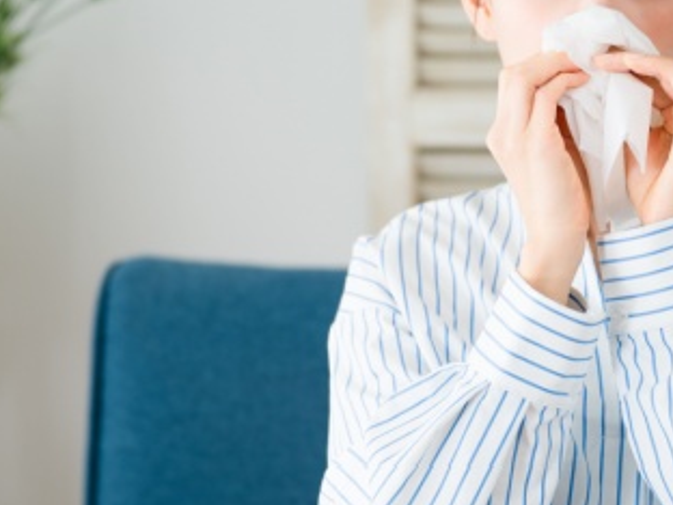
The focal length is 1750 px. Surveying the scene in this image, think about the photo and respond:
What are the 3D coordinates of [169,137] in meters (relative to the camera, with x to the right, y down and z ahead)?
(-0.23, -0.16, 2.37)

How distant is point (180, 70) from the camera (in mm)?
2351

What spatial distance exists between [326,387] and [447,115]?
45 cm

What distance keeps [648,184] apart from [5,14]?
44.6 inches

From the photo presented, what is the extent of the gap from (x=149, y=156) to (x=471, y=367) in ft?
4.13

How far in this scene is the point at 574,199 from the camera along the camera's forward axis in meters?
1.18

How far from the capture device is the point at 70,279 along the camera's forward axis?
95.5 inches

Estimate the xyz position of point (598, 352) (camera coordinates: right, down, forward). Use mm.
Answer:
(199, 76, 1318)

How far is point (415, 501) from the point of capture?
118 cm

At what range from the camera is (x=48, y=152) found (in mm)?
2386

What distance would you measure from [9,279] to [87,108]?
0.26 meters

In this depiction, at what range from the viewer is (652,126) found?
48.4 inches

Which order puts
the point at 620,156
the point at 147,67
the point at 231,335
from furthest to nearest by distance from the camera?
the point at 147,67, the point at 231,335, the point at 620,156

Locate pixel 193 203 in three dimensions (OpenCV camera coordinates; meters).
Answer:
(-0.19, -0.07, 2.39)

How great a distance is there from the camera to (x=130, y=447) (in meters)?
1.89

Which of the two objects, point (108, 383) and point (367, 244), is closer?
point (367, 244)

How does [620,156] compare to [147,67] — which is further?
[147,67]

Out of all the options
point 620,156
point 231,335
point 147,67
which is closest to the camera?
point 620,156

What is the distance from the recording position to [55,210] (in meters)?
2.40

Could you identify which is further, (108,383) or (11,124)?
(11,124)

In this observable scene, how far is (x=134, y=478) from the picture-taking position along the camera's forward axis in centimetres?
188

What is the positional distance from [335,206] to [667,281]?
4.03 feet

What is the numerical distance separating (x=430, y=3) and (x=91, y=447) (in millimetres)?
684
